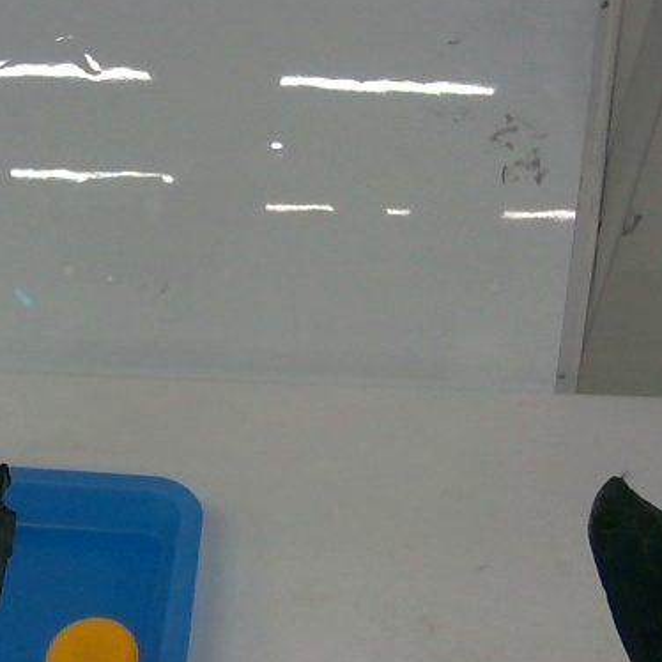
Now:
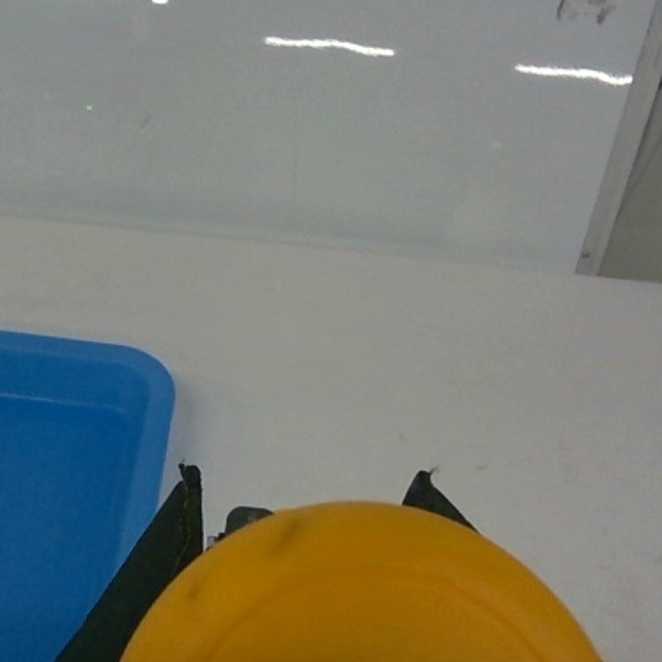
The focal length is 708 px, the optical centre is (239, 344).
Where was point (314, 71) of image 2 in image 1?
[304, 237]
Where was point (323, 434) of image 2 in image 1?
[336, 546]
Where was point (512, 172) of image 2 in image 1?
[484, 308]
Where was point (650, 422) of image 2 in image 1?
hidden
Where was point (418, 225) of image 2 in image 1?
[407, 359]
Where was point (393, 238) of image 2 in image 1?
[387, 372]
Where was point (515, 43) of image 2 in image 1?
[472, 202]
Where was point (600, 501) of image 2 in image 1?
[594, 593]
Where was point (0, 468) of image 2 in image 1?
[53, 589]
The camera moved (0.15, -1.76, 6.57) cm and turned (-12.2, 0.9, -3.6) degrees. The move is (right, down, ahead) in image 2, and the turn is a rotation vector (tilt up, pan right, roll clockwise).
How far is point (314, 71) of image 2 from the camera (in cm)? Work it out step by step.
In image 1: (304, 237)
Lens distortion: small
With the camera's turn undone = (304, 237) rotated by (12.2, -0.9, 3.6) degrees = (308, 80)
Parallax in y = 80 - 71 = 9 px, too small to triangulate
Depth by eye ≈ 51.5 cm
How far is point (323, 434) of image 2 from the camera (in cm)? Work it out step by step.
In image 1: (336, 546)
Lens distortion: small
With the camera's turn undone = (336, 546) rotated by (12.2, -0.9, 3.6) degrees = (314, 395)
Parallax in y = 395 - 434 = -39 px
Pixels from centre = 395 - 344 = 51 px
Depth = (focal length · move down - pixels from centre · move ahead) / parallax = (708 · (-1.76) - 51 · 6.57) / (-39) = (-1246.08 - 335.07) / (-39) = -1581.15 / (-39) = 40.5 cm
